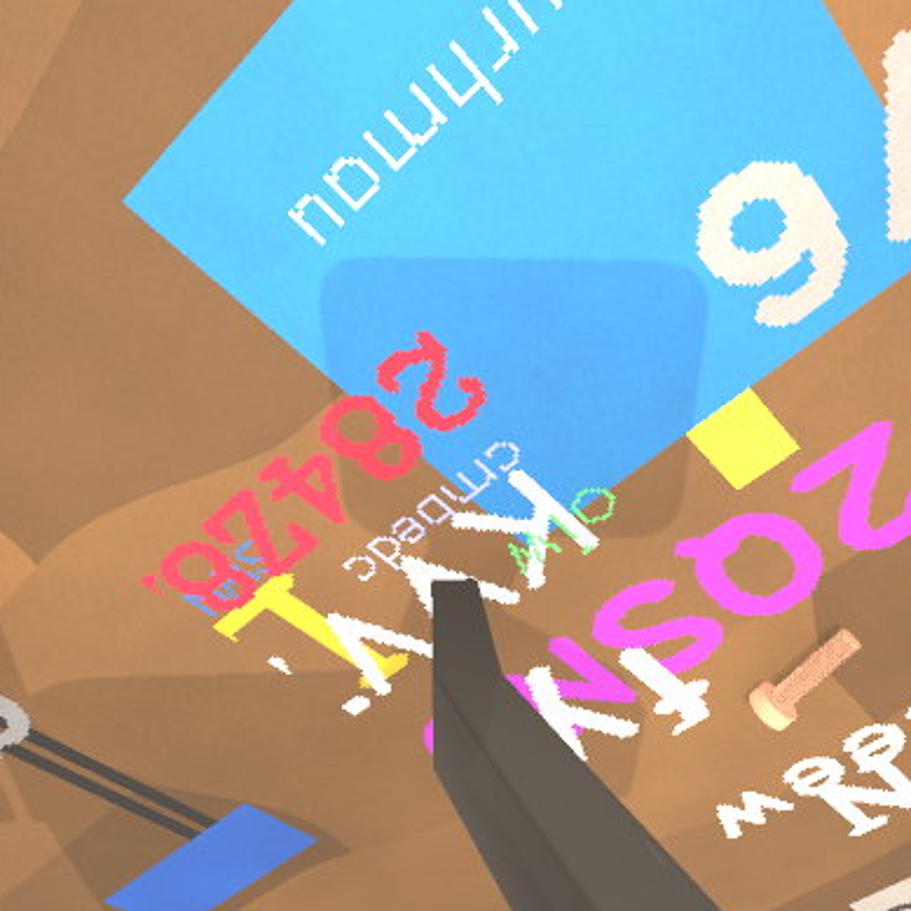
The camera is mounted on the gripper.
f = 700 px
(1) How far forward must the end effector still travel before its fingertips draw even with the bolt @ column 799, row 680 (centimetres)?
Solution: 0.5 cm
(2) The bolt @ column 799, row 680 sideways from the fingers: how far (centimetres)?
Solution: Right by 10.3 cm
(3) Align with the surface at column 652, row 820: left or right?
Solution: Right
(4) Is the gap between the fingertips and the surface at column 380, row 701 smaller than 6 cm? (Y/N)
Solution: Y
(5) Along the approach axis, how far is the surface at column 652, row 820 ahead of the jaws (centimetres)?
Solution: 1.0 cm
